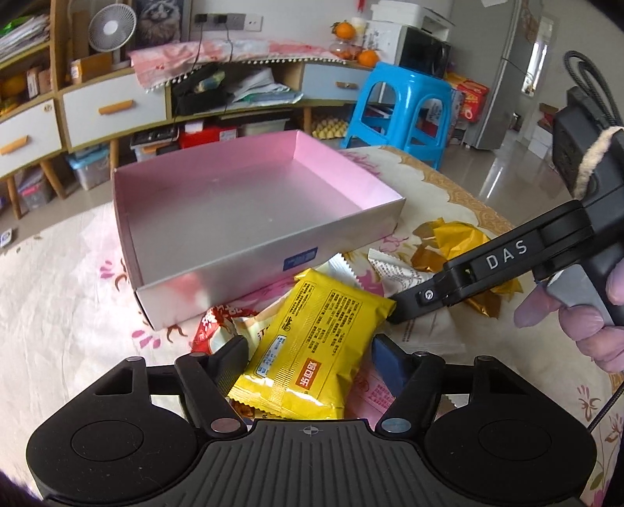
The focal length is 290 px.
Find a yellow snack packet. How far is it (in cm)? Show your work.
Pixel: (312, 332)
Edges: (263, 330), (356, 374)
Span in the image = sqrt((356 - 263)**2 + (374 - 330)**2) = 103 px
Actual span ~ 5.4 cm
Distance = focal length * actual span / span in the image = 290 * 5.4 / 103 = 15.2 cm
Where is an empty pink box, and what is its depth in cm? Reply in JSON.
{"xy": [234, 281], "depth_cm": 20.1}
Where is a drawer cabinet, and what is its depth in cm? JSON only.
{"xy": [113, 105], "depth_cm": 66.3}
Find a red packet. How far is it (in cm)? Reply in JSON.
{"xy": [215, 320], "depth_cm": 16.2}
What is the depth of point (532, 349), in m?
0.22
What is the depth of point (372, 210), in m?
0.25
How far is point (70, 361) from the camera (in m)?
0.15
